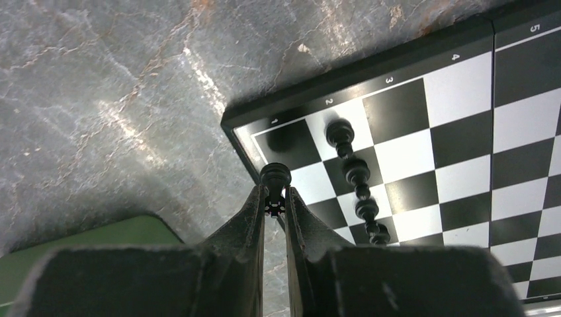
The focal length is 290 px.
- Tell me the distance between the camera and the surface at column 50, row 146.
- 193 mm
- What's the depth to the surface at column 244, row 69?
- 159 mm
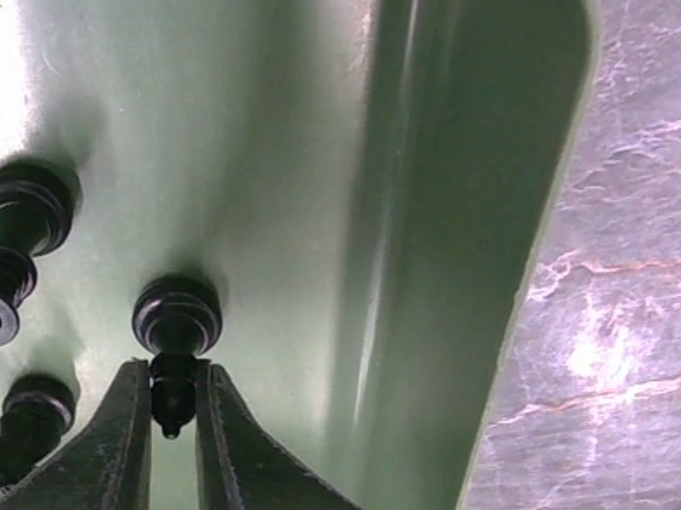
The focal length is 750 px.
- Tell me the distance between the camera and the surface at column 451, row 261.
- 122 mm
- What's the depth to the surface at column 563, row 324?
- 179 mm
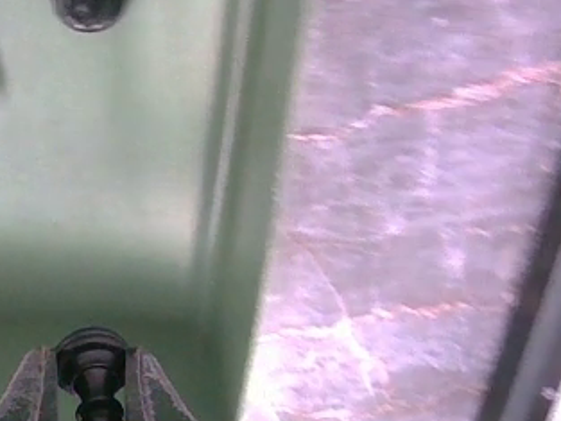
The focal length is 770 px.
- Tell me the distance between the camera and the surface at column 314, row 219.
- 246 mm
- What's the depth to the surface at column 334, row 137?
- 237 mm
